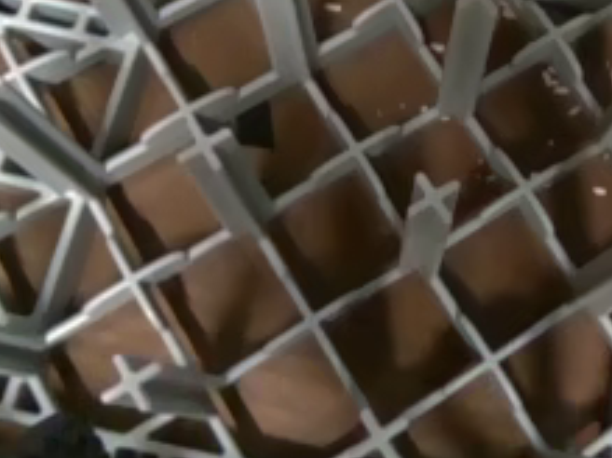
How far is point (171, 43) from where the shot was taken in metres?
0.313

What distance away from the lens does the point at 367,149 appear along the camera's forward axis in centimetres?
29.1

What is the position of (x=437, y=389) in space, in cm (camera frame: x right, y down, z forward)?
(4.1, 4.9, 28.1)

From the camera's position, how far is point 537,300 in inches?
11.16

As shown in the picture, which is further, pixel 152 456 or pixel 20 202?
pixel 20 202

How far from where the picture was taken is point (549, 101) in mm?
297

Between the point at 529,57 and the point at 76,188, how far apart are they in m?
0.146

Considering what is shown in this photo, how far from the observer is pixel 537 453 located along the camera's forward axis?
27.2 centimetres

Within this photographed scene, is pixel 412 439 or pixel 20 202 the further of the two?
pixel 20 202

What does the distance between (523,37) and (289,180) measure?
0.305ft

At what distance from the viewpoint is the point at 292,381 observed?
0.287m

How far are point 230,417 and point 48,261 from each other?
0.075 metres

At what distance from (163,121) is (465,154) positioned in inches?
3.76

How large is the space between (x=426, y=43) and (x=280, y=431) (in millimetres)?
134

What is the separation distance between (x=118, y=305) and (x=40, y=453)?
0.670 ft

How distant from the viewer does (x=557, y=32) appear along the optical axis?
28.5 cm

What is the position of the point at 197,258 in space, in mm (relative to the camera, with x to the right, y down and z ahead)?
(-32, 8, 296)

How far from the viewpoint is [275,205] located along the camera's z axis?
0.959ft

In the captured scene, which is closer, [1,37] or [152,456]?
[152,456]

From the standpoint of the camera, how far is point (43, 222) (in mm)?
304

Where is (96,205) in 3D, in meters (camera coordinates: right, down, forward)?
(-0.063, -0.008, 0.298)
